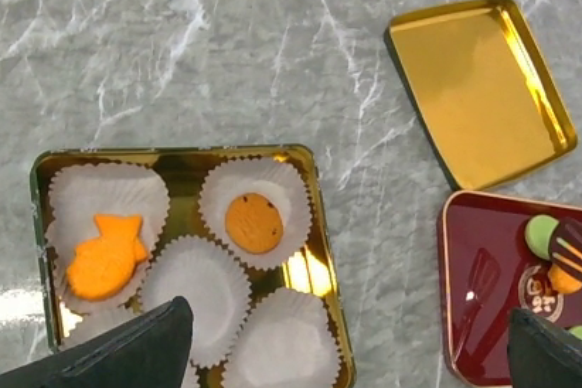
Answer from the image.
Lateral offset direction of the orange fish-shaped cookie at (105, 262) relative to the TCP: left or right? left
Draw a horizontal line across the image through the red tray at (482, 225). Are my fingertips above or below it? below
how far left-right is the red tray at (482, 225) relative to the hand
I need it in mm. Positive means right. 104
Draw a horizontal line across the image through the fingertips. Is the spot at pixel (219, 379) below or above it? below
